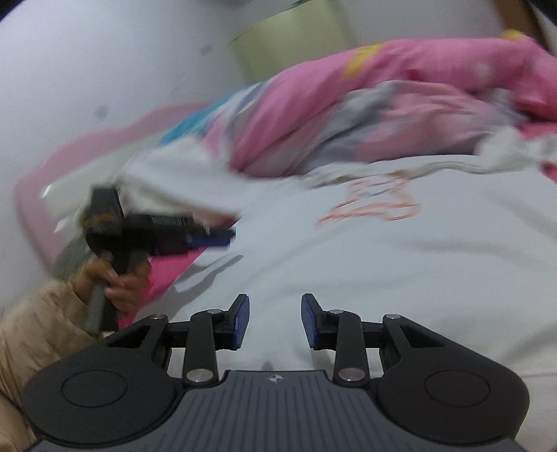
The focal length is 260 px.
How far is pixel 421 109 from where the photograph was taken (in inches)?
15.51

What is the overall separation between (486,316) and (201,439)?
0.171m

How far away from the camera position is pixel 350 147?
508 mm

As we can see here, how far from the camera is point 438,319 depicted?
14.3 cm

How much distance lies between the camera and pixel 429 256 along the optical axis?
0.196 metres

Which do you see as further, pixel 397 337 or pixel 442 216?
pixel 442 216

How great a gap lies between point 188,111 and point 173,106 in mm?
128

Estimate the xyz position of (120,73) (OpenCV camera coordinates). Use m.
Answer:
(-1.009, -1.046, 1.154)

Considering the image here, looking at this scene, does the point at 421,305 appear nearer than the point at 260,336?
Yes

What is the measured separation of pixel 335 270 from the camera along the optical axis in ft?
0.790

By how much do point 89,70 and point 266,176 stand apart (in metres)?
1.428

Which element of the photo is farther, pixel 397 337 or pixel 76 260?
pixel 76 260

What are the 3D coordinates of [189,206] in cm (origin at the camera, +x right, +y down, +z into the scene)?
(-19.3, -7.1, 52.6)

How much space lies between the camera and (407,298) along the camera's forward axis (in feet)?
0.561

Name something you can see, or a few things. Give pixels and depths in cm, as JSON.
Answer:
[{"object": "pink sheet", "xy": [174, 271], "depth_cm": 40.8}, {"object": "shirt", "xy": [348, 278], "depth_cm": 22.2}, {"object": "rumpled pink quilt", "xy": [348, 114], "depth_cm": 49.5}, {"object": "orange line drawing", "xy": [376, 205], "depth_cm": 32.4}]

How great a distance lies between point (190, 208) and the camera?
1.738 feet

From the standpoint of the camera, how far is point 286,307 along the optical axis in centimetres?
22.4

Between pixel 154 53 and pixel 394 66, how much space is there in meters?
1.767
